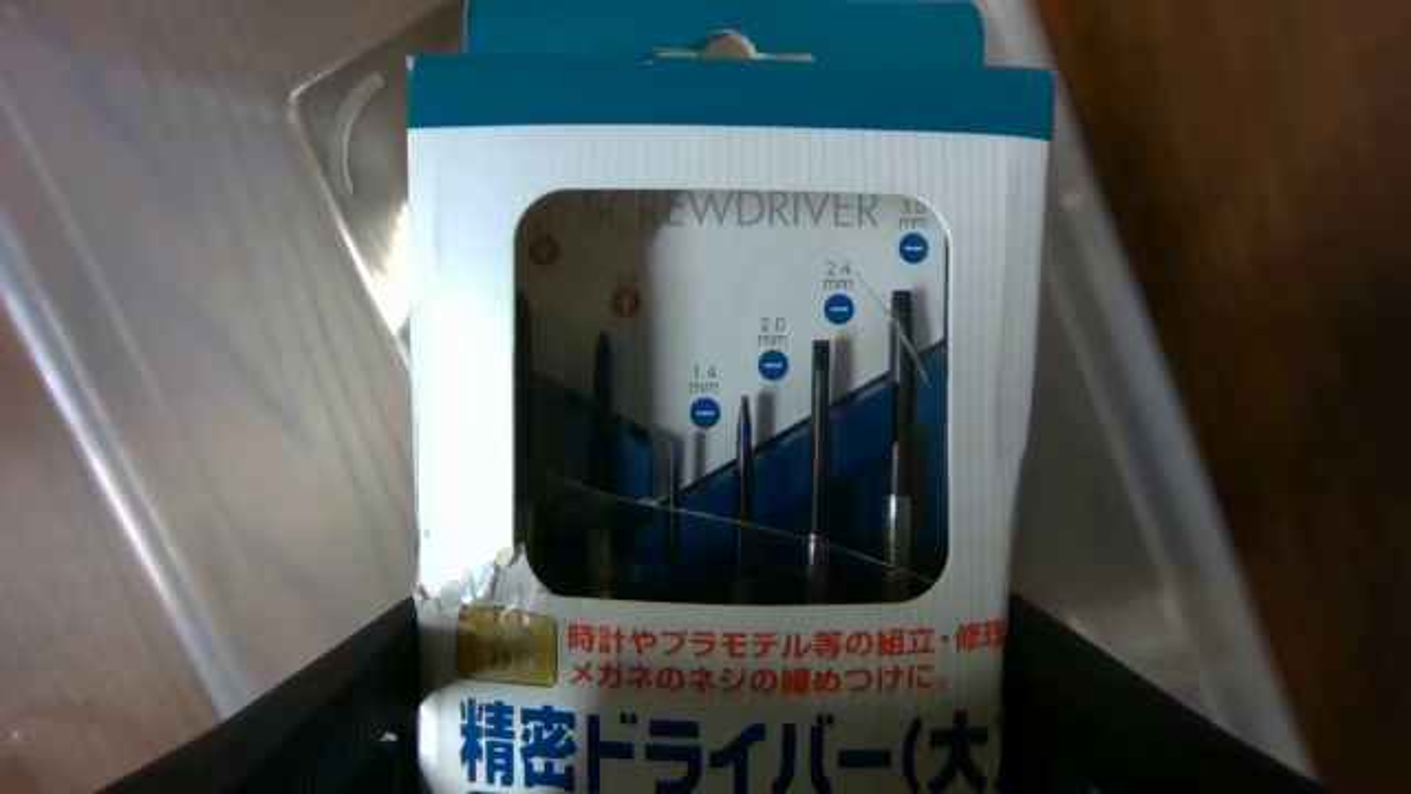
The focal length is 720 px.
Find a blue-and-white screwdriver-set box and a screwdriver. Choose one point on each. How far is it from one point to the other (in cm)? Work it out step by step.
Blue-and-white screwdriver-set box: at (728, 179), depth ≈ 8.3 cm
Screwdriver: at (905, 365), depth ≈ 8.6 cm
Gap in the image plane ≈ 3.0 cm
Depth gap = 8.6 − 8.3 = 0.3 cm
Total distance = √(gap in the image plane² + depth gap²) = √(3.0² + 0.3²) = 3.0 cm
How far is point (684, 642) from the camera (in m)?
0.082
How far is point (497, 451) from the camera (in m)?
0.083
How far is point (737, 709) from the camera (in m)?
0.082
